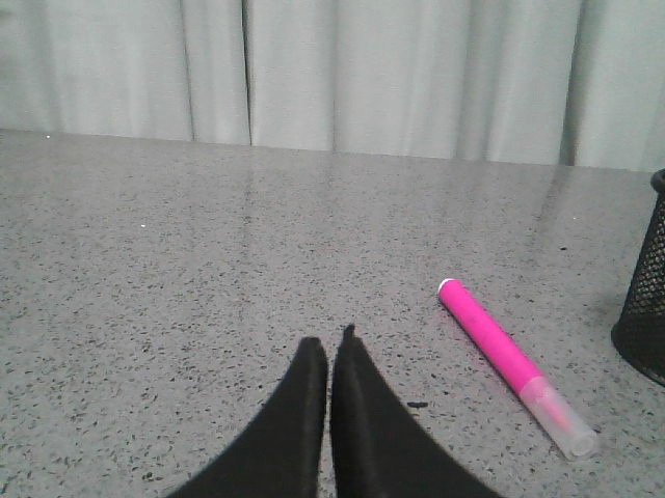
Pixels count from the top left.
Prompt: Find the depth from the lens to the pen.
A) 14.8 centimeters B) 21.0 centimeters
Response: B

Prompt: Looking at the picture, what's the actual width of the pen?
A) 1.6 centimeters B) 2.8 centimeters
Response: A

